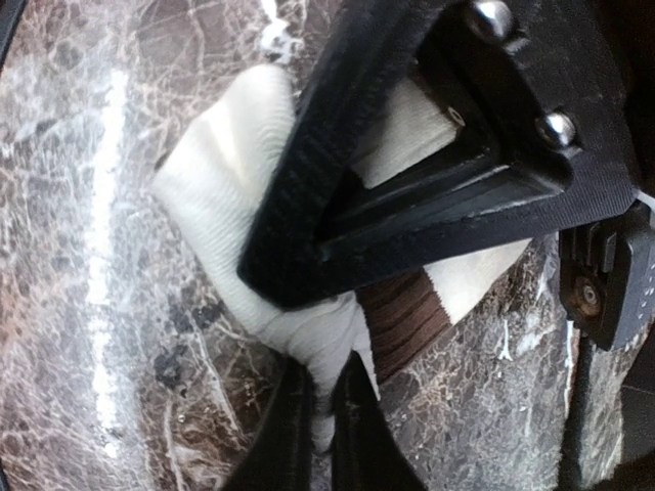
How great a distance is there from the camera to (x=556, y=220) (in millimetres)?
54

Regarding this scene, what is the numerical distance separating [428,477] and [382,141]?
119mm

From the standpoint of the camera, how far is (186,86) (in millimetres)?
84

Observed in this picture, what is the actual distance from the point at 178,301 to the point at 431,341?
0.232 ft

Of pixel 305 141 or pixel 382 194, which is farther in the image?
pixel 382 194

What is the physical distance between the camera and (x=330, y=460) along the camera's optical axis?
0.315 feet

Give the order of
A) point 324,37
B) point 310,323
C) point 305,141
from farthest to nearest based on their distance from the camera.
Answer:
point 324,37, point 310,323, point 305,141

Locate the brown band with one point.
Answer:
(404, 317)

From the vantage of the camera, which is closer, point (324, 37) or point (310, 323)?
point (310, 323)

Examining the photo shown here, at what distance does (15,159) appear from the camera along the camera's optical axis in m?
0.069

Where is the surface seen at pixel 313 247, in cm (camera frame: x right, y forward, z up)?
(-0.1, 6.4, 0.0)

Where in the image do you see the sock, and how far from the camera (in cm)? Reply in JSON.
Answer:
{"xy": [220, 184], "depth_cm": 6.3}

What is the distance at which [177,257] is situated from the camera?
0.276ft

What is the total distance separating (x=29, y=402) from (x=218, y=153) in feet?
0.290

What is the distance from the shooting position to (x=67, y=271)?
0.245ft

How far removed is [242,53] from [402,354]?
0.321ft

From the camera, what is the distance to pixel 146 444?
0.080 metres

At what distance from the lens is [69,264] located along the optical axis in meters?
0.075

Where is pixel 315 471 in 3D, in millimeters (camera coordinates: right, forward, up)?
(-1, 95, -71)
